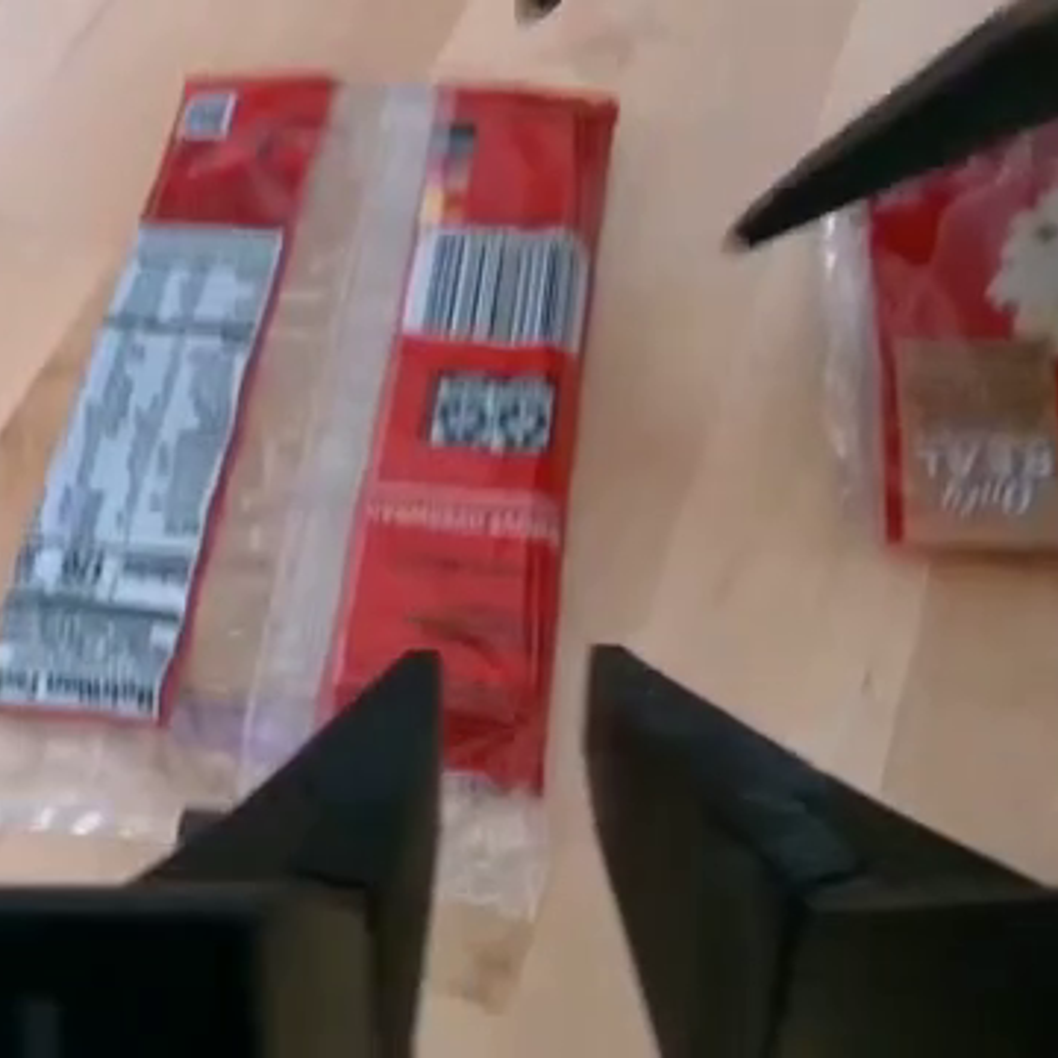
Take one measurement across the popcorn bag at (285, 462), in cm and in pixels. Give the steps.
Actual span ~ 9.8 cm
Edge pixels: (69, 425), (561, 510)
Span in pixels = sqrt((561 - 69)**2 + (510 - 425)**2) = 499 px
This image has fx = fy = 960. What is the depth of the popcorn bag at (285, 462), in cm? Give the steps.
Depth = focal length * actual span / span in pixels = 960 * 9.8 / 499 = 18.9 cm
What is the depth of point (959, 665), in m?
0.167
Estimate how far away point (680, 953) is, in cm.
7.6
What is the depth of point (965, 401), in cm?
17.8
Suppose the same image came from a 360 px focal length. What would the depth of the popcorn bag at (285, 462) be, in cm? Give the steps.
Depth = focal length * actual span / span in pixels = 360 * 9.8 / 499 = 7.1 cm
